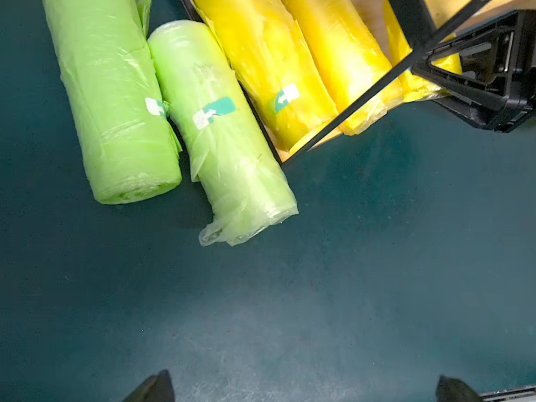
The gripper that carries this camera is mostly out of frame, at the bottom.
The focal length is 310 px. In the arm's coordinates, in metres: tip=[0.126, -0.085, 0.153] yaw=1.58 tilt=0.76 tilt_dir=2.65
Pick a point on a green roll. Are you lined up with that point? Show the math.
Green roll: at (131, 149)
Going straight down, the gripper lands at: (220, 327)
Error right in the image: about -0.063 m
Error up in the image: about 0.101 m
Image right, in the arm's axes = (cos(yaw), sin(yaw)) = (cos(1.58), sin(1.58)) = (-0.009, 1.000)
Image up, in the arm's axes = (-sin(yaw), cos(yaw)) = (-1.000, -0.009)
Move = error right * image right + error up * image up = -0.063 * (-0.009, 1.000) + 0.101 * (-1.000, -0.009) = (-0.100, -0.064) m
New position = tip + move = (0.126, -0.085) + (-0.100, -0.064) = (0.026, -0.149) m
Distance to move = sqrt((-0.100)^2 + (-0.064)^2) = 0.119 m
Lined up (within 0.02 m)? 0.119 >= 0.02, so no
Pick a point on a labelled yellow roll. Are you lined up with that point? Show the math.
Labelled yellow roll: at (417, 89)
Going straight down, the gripper lands at: (220, 327)
Error right in the image: about 0.146 m
Error up in the image: about 0.182 m
Image right, in the arm's axes = (cos(yaw), sin(yaw)) = (cos(1.58), sin(1.58)) = (-0.009, 1.000)
Image up, in the arm's axes = (-sin(yaw), cos(yaw)) = (-1.000, -0.009)
Move = error right * image right + error up * image up = 0.146 * (-0.009, 1.000) + 0.182 * (-1.000, -0.009) = (-0.183, 0.144) m
New position = tip + move = (0.126, -0.085) + (-0.183, 0.144) = (-0.057, 0.059) m
Distance to move = sqrt((-0.183)^2 + 0.144^2) = 0.233 m
Lined up (within 0.02 m)? 0.233 >= 0.02, so no
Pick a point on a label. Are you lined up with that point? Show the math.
Label: at (218, 108)
Going straight down, the gripper lands at: (220, 327)
Error right in the image: about -0.017 m
Error up in the image: about 0.134 m
Image right, in the arm's axes = (cos(yaw), sin(yaw)) = (cos(1.58), sin(1.58)) = (-0.009, 1.000)
Image up, in the arm's axes = (-sin(yaw), cos(yaw)) = (-1.000, -0.009)
Move = error right * image right + error up * image up = -0.017 * (-0.009, 1.000) + 0.134 * (-1.000, -0.009) = (-0.134, -0.018) m
New position = tip + move = (0.126, -0.085) + (-0.134, -0.018) = (-0.008, -0.103) m
Distance to move = sqrt((-0.134)^2 + (-0.018)^2) = 0.135 m
Lined up (within 0.02 m)? 0.135 >= 0.02, so no
